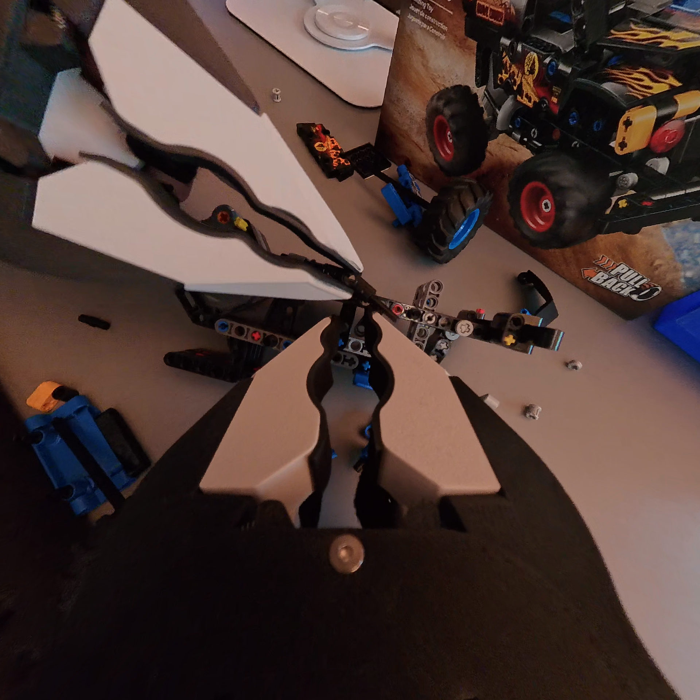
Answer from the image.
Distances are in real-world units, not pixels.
Determine the distance from the spot at pixel (x=147, y=43) to the spot at pixel (x=617, y=531).
Answer: approx. 301 millimeters
For the log: distance between the spot at pixel (x=597, y=562) and the spot at pixel (x=441, y=432)?
Answer: approx. 36 millimeters
depth from camera for the spot at pixel (x=441, y=432)
Answer: approx. 77 millimeters
What's the camera's distance to the spot at pixel (x=380, y=183)?
Answer: approx. 256 millimeters
Give the depth of the spot at pixel (x=384, y=84) relative to the camera.
Answer: approx. 304 millimeters
Of the spot at pixel (x=147, y=43) and the spot at pixel (x=597, y=562), which one is farther from the camera?
Answer: the spot at pixel (x=147, y=43)
whether the spot at pixel (x=594, y=258) is farther from the viewer than the spot at pixel (x=617, y=531)
Yes or no?
Answer: yes
Can you measure the spot at pixel (x=594, y=258) to the spot at pixel (x=380, y=183)?
Answer: approx. 176 millimeters
